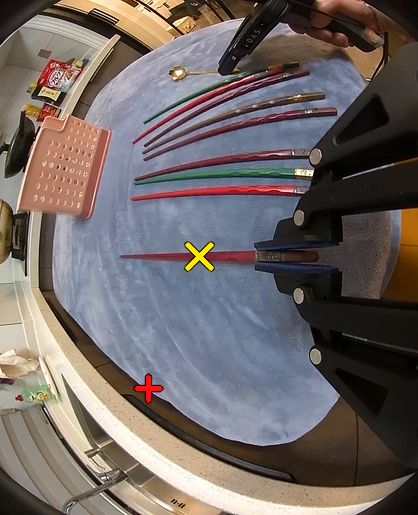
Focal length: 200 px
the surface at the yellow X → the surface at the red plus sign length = 20.9 centimeters
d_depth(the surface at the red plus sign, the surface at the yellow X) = 4.2 centimeters
